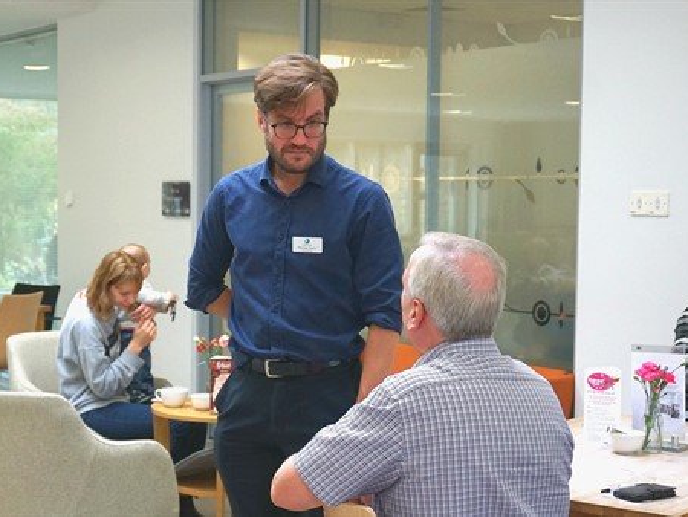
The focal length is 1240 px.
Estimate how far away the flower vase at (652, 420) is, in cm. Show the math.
Opposite edges: (653, 396), (653, 450)
Actual size: about 16.2 cm
Size in pixels = 450 - 396 = 54 px
Depth = focal length * actual size / size in pixels = 1240 * 16.2 / 54 = 372.0 cm
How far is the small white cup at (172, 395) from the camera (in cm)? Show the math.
Opposite edges: (156, 392), (188, 394)
Actual size: about 13.3 cm
Size in pixels = sqrt((188 - 156)^2 + (394 - 392)^2) = 32 px
Depth = focal length * actual size / size in pixels = 1240 * 13.3 / 32 = 515.4 cm
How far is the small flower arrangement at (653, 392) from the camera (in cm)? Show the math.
Opposite edges: (672, 369), (641, 449)
Actual size: about 25.4 cm
Size in pixels = sqrt((672 - 641)^2 + (449 - 369)^2) = 86 px
Depth = focal length * actual size / size in pixels = 1240 * 25.4 / 86 = 366.2 cm
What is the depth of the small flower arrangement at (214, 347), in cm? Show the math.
Opposite edges: (194, 346), (228, 346)
Actual size: about 14.1 cm
Size in pixels = 228 - 194 = 34 px
Depth = focal length * actual size / size in pixels = 1240 * 14.1 / 34 = 514.2 cm
